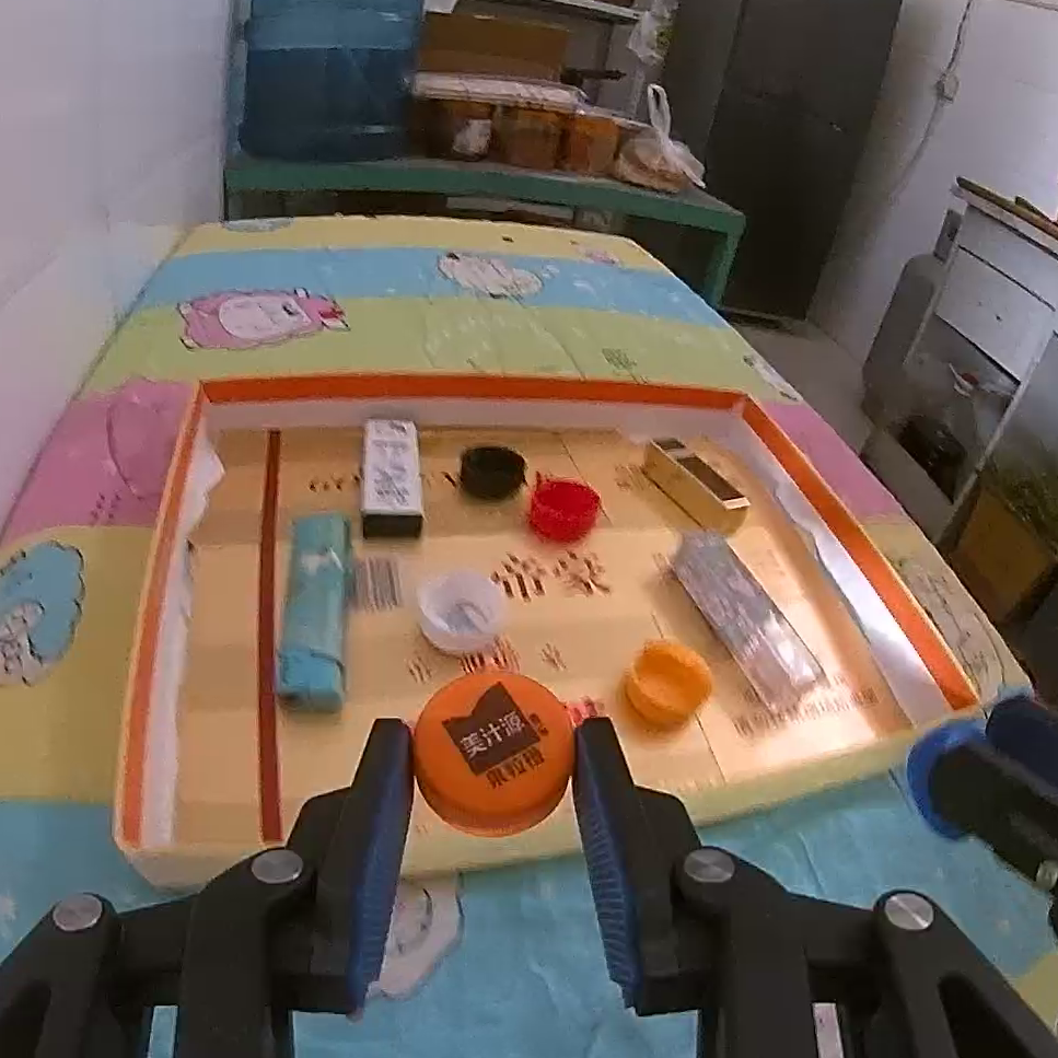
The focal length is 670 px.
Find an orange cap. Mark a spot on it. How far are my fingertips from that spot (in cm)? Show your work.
Where the fingertips would meet: at (494, 738), depth ≈ 13.1 cm
Orange cap: at (493, 753), depth ≈ 11.7 cm
Forward = object depth − fingertip depth = 11.7 − 13.1 = -1.4 cm
Right of the fingertips ≈ 0.0 cm
Down from the fingertips ≈ -0.1 cm
Straight-line distance = √(forward² + right² + down²) = √((-1.4)² + 0.0² + (-0.1)²) = 1.4 cm
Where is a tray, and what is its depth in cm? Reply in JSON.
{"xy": [920, 654], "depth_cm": 24.6}
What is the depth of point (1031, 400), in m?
1.00
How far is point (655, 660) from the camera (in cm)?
23.7
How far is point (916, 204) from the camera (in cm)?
163.1
